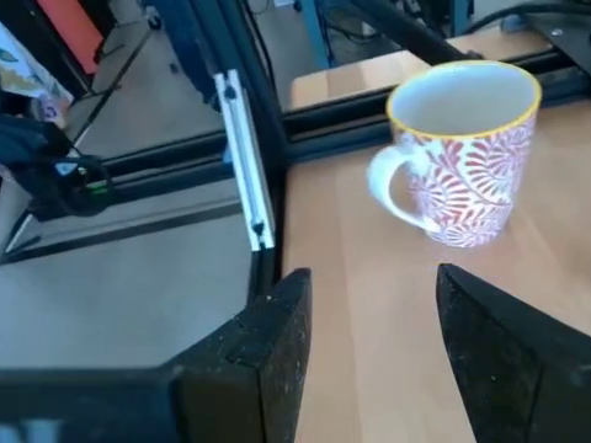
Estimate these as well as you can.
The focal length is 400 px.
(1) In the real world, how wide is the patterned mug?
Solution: 0.083 meters.
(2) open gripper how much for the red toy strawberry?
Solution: I can't see the red toy strawberry here.
